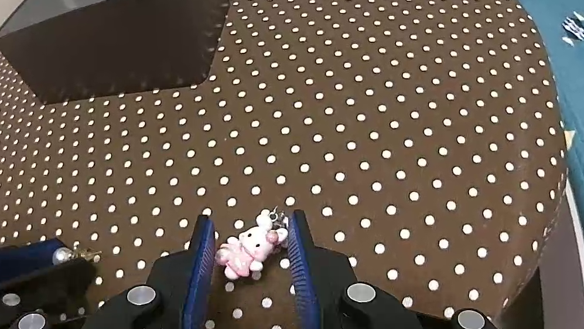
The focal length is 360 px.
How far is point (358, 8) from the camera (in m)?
0.221
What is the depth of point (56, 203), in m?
0.182
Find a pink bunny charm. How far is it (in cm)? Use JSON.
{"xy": [242, 257], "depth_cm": 12.8}
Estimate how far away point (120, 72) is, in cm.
21.0
